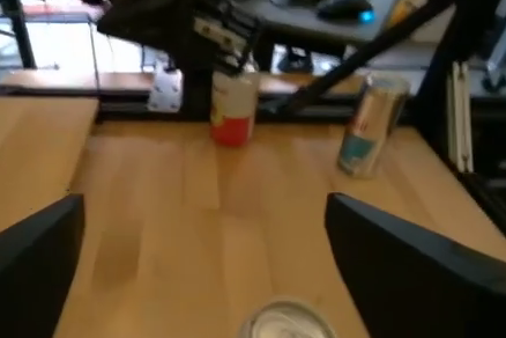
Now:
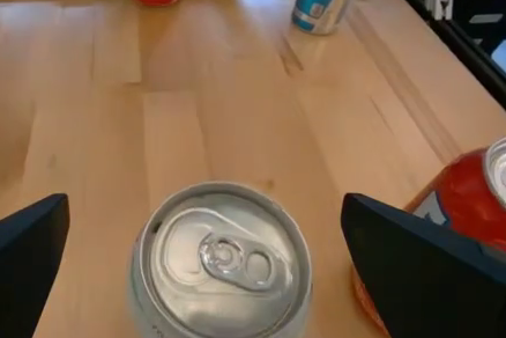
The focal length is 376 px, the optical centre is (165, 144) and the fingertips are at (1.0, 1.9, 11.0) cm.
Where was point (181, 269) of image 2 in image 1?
out of view
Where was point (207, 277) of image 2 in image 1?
out of view
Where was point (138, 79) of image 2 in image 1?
[217, 206]
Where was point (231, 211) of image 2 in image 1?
[297, 318]
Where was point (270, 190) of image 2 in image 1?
[319, 304]
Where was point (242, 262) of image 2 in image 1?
out of view
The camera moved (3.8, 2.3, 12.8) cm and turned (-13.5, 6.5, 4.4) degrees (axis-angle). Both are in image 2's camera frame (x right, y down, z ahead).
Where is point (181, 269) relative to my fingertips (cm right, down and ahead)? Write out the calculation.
Match in image 1: out of view, so can't triangulate
Estimated depth ≈ 11.7 cm
Right of the camera = (x - centre x) · depth / focal length = (181 - 165) · 11.7 / 376 = 0.5 cm
Down from the camera = (y - centre y) · depth / focal length = (269 - 144) · 11.7 / 376 = 3.9 cm
Offset = (right, down, depth) - fingertips = (0.5, 3.9, 11.7) - (1.0, 1.9, 11.0) = (-0.5, 2.0, 0.7) cm
Would closing now pinch that exact spot? no
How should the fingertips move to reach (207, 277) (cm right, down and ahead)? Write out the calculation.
Match in image 1: out of view, so can't triangulate
Estimated depth ≈ 11.5 cm
Right of the camera = (x - centre x) · depth / focal length = (207 - 165) · 11.5 / 376 = 1.3 cm
Down from the camera = (y - centre y) · depth / focal length = (277 - 144) · 11.5 / 376 = 4.1 cm
Offset = (right, down, depth) - fingertips = (1.3, 4.1, 11.5) - (1.0, 1.9, 11.0) = (0.3, 2.2, 0.5) cm
Would closing now pinch that exact spot? no
